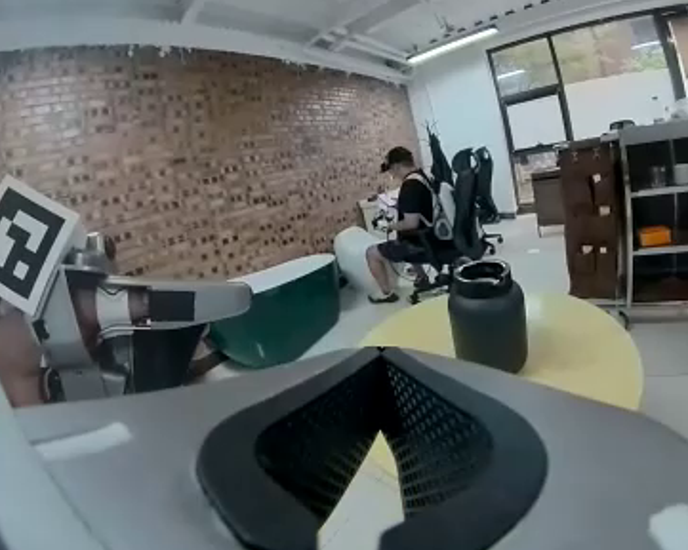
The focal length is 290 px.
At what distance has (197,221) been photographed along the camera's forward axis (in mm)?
2102

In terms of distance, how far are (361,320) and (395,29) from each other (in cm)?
364.3

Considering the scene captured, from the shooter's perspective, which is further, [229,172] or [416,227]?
[229,172]

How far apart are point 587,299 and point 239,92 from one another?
3.061 meters

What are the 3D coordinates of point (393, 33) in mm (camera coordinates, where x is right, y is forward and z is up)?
(580, 2979, 3233)

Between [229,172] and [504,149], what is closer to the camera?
[229,172]

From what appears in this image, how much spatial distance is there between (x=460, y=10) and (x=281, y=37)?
7.499 ft

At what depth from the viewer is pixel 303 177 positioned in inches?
109.44

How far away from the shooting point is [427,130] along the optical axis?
3.857m

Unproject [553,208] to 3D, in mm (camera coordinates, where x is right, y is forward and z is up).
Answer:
(2320, 2618, 671)

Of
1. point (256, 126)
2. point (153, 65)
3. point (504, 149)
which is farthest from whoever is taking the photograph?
point (504, 149)

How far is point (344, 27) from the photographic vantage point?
2.394m

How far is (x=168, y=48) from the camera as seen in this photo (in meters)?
1.701

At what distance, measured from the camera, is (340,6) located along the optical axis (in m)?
2.098

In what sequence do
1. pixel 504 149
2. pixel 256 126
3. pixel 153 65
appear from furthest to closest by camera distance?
1. pixel 504 149
2. pixel 256 126
3. pixel 153 65

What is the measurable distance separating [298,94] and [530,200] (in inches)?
145.68

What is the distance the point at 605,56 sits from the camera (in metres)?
2.171

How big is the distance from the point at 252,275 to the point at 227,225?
0.451 m

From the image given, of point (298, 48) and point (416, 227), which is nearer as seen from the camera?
point (416, 227)

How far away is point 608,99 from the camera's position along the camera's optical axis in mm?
2419

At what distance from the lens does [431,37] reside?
3164 millimetres

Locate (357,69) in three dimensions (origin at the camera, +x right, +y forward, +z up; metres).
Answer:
(0.105, 3.160, 2.671)

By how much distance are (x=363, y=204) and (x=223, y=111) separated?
183.3cm
